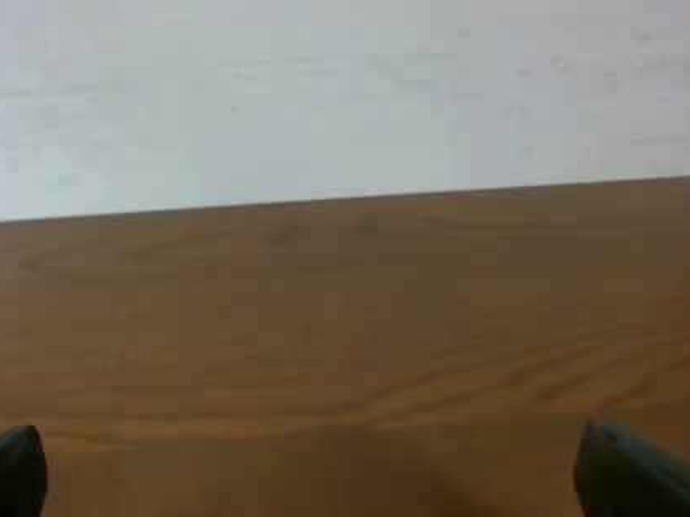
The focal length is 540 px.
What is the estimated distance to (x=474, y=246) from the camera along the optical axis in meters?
0.51

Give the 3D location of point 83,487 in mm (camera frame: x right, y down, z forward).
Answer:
(-142, 125, 279)

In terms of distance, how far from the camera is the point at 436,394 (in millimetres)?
345

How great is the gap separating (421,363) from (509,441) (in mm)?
79

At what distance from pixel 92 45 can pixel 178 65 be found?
3.24 inches

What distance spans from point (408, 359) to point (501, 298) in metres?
0.11

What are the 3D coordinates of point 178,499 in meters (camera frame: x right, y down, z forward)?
(-0.088, 0.127, 0.275)

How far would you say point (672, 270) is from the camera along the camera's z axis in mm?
476

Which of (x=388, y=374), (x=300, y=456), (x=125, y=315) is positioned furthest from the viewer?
(x=125, y=315)

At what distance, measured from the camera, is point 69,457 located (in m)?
0.30

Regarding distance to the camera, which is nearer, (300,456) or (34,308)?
(300,456)

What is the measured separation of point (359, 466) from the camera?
29.6 centimetres

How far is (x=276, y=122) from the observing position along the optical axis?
551mm

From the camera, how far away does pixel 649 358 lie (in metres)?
0.38

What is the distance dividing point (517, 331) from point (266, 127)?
316 millimetres

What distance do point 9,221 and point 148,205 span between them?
0.16 m

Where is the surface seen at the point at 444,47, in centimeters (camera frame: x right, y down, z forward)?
(9.6, -20.5, 53.5)

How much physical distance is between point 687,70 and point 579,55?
11.5 centimetres

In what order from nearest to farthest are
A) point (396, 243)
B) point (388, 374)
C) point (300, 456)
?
point (300, 456), point (388, 374), point (396, 243)

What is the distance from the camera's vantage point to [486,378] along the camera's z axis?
14.07 inches

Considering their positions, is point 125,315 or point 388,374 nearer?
point 388,374

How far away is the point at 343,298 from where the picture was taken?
43.9 centimetres

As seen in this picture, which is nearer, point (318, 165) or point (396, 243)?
point (396, 243)
